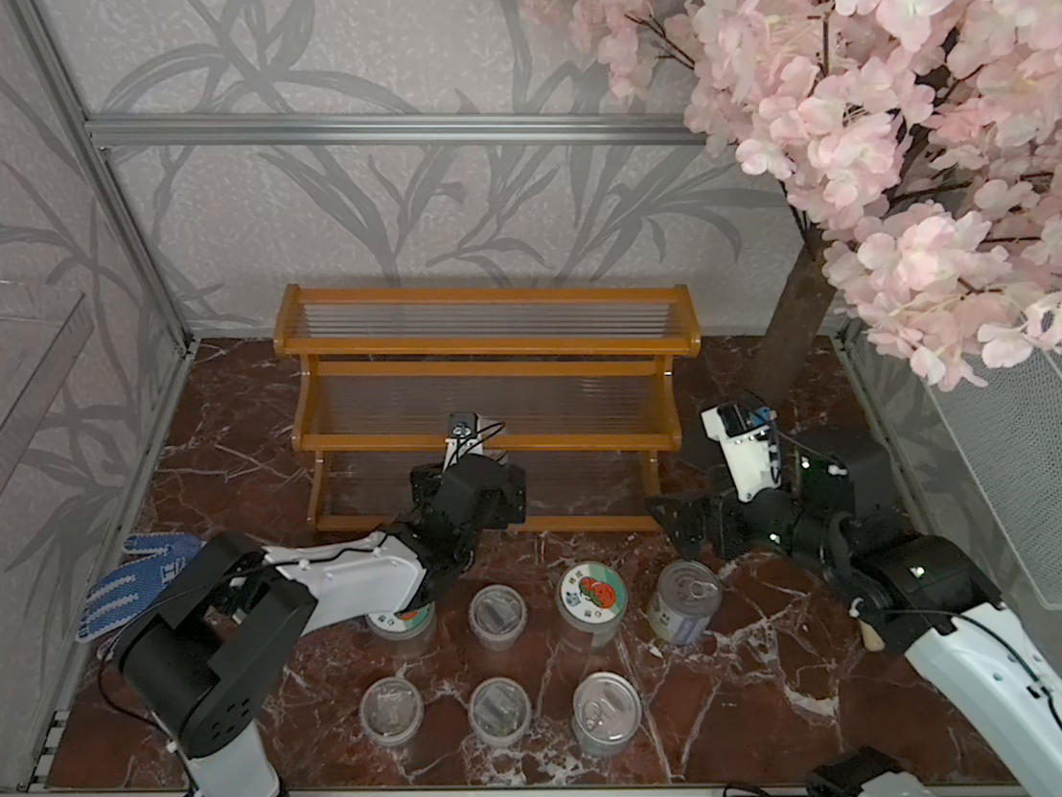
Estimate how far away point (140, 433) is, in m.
1.158
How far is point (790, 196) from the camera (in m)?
0.579
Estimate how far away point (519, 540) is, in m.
0.981
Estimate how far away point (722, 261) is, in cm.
117.1
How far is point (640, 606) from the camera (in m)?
0.919
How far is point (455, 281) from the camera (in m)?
1.194
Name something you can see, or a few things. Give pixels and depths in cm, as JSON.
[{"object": "brown tree trunk", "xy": [780, 363], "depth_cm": 91.5}]
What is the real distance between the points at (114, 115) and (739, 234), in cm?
93.4
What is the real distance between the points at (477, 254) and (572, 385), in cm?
26.5
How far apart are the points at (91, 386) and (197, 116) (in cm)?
41.4
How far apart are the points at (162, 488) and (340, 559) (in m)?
0.587
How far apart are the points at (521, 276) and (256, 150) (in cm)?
45.5
